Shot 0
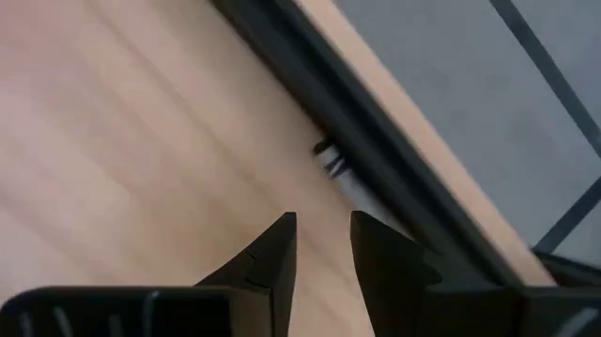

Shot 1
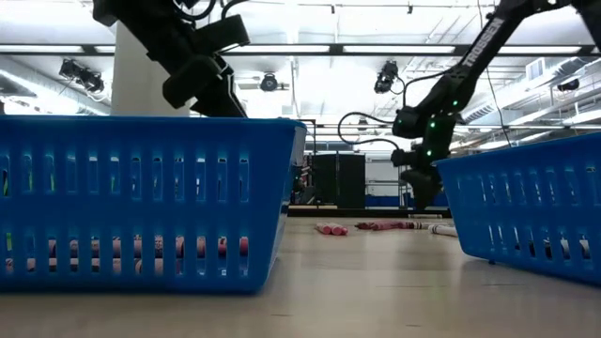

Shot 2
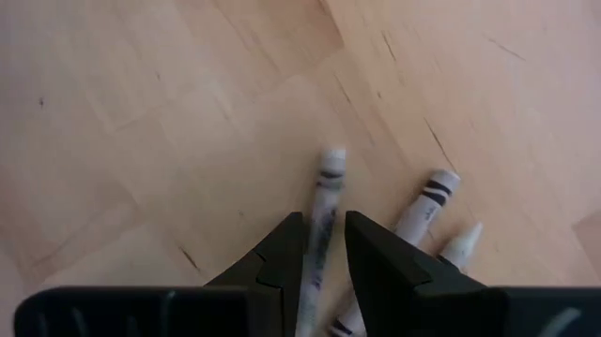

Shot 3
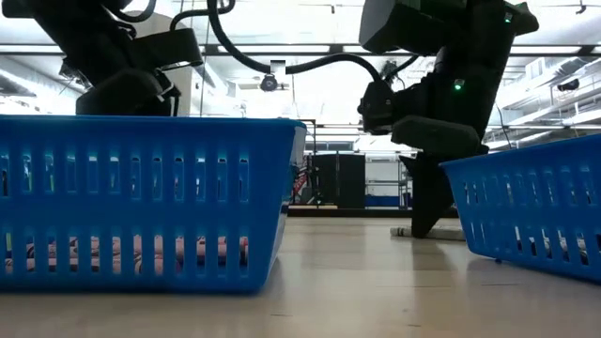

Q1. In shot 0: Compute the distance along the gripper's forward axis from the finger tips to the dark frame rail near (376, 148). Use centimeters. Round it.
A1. About 2 cm along the axis.

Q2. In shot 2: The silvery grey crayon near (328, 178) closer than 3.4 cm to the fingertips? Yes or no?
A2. yes

